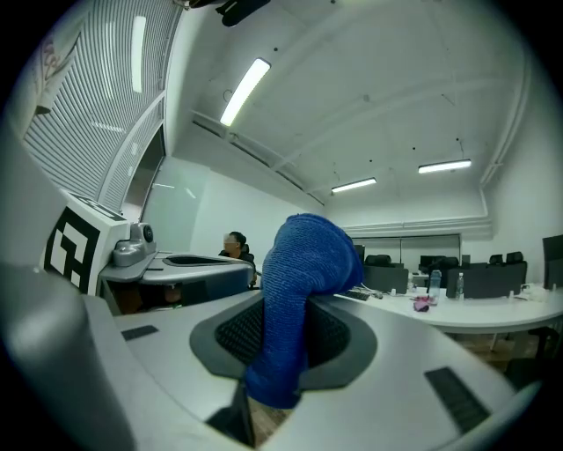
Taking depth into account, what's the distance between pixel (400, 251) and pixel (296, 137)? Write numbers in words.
Four hundred four centimetres

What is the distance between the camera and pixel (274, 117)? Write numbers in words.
Two hundred twenty-two centimetres

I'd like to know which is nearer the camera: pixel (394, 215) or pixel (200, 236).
Pixel (200, 236)

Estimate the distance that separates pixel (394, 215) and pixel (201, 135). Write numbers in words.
Five hundred thirty-seven centimetres

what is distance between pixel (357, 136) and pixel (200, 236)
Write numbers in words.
Three hundred sixty-nine centimetres

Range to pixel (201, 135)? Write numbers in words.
Two hundred forty-five centimetres

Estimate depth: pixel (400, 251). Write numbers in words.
Two hundred ninety-seven centimetres

